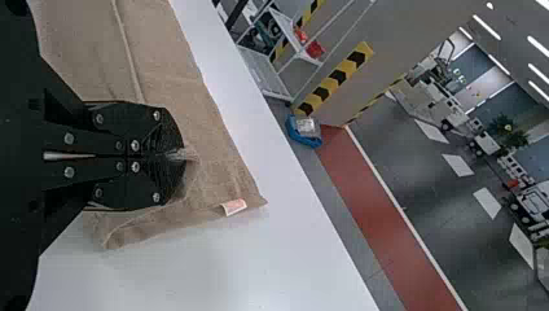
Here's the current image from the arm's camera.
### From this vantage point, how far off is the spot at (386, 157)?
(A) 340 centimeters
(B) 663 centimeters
(A)

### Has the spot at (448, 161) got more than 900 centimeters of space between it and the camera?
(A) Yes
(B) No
(B)

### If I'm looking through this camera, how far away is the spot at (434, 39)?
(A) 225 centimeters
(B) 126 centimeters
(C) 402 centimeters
(A)

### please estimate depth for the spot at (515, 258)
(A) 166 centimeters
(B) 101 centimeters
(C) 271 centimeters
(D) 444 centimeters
(D)

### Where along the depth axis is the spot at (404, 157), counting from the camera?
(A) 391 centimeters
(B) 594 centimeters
(A)

